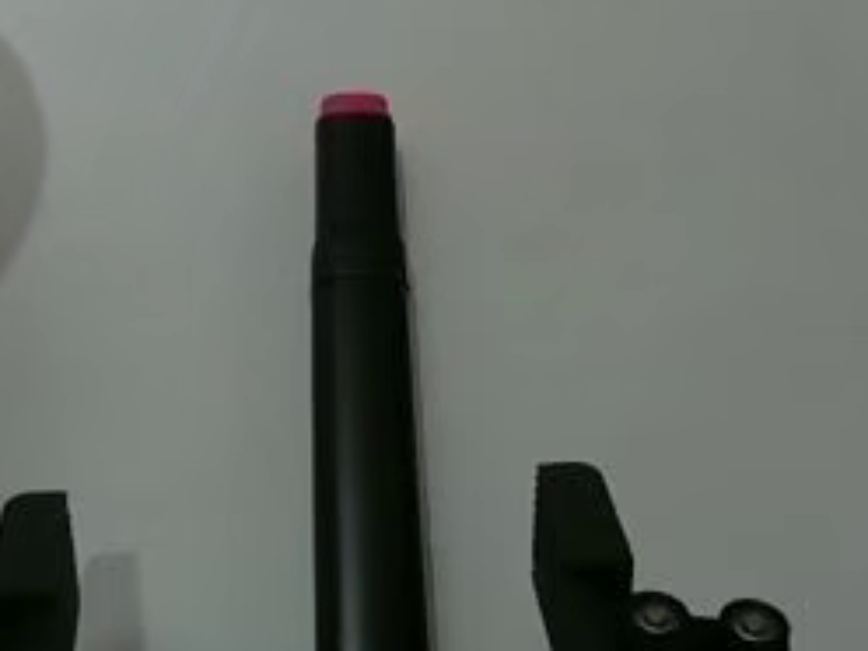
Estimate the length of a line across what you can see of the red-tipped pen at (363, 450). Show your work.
True size ≈ 1.6 cm
Opposite edges: (314, 452), (419, 448)
Apparent size = √((419 - 314)² + (452 - 448)²) = 105 px
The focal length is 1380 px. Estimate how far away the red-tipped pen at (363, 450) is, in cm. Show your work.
Depth = focal length · true size / apparent size = 1380 · 1.6 / 105 = 21.0 cm
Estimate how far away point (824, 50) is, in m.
0.269
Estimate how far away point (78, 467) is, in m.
0.227
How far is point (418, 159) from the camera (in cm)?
25.7
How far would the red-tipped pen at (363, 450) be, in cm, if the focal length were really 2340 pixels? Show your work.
Depth = focal length · true size / apparent size = 2340 · 1.6 / 105 = 35.7 cm
